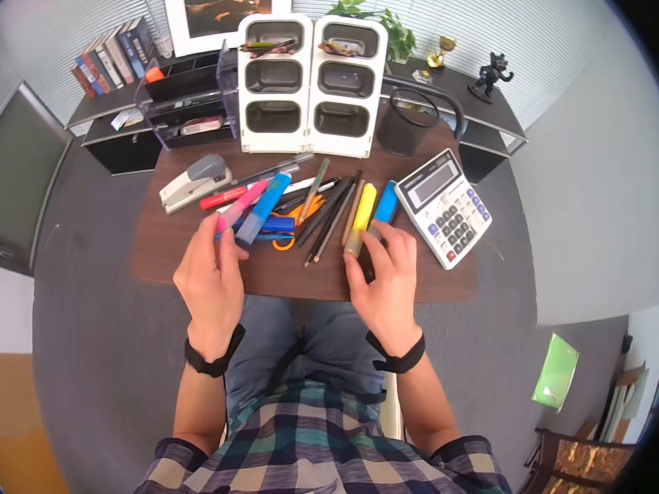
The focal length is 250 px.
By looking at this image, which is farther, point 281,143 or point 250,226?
point 281,143

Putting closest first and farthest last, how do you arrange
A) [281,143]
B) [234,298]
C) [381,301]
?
[234,298] → [381,301] → [281,143]

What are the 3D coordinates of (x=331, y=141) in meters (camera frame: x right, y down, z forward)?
(0.005, -0.168, 0.380)

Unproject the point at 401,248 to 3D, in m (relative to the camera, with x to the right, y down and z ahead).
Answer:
(0.092, 0.002, 0.318)

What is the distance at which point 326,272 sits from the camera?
35.8 cm

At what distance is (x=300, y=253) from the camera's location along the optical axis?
14.10 inches

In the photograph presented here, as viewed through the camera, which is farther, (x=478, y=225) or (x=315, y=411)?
(x=478, y=225)

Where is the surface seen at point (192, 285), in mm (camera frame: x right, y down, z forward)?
(-135, 38, 223)

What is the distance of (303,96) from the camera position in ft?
1.074

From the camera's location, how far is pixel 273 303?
554mm

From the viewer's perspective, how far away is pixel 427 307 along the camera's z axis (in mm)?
1110

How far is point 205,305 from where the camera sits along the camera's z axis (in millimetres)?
232

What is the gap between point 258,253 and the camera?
13.88 inches

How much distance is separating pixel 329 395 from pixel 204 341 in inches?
10.76

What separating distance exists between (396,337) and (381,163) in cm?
28.3

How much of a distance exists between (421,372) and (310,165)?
14.09 inches

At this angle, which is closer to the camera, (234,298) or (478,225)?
(234,298)

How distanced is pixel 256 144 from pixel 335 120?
0.161 m

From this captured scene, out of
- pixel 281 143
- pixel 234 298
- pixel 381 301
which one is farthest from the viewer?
pixel 281 143

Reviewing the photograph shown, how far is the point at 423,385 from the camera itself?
1.013 feet

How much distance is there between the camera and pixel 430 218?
1.257 ft

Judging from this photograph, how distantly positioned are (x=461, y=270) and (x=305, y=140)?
1.150ft

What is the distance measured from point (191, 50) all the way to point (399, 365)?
4.296 feet
